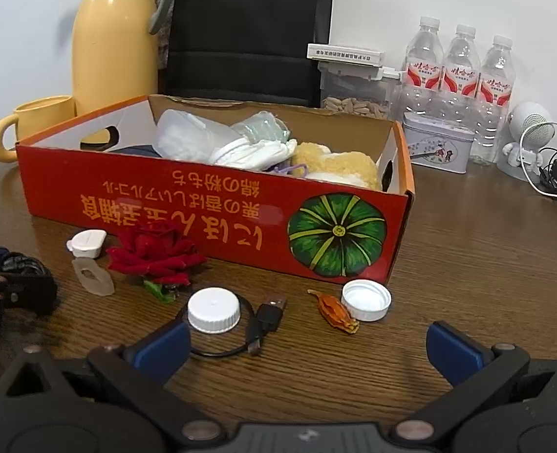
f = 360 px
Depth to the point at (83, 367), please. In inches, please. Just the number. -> 3.1
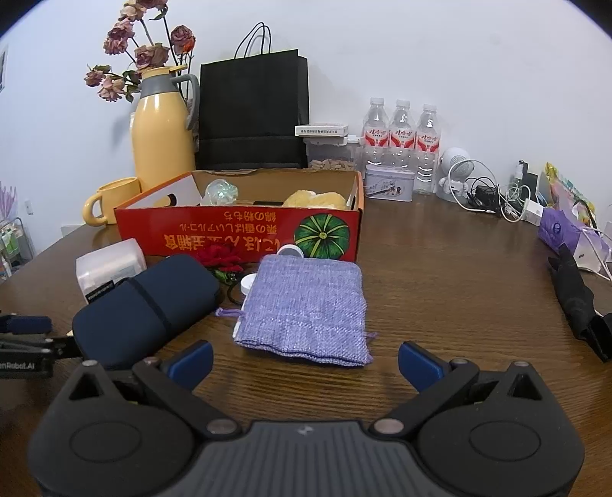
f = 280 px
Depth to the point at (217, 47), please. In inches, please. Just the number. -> 22.2
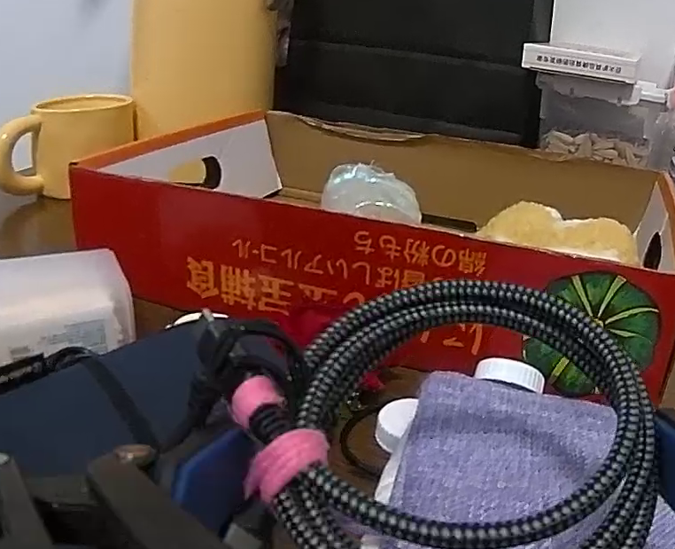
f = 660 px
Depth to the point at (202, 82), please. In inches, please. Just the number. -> 21.9
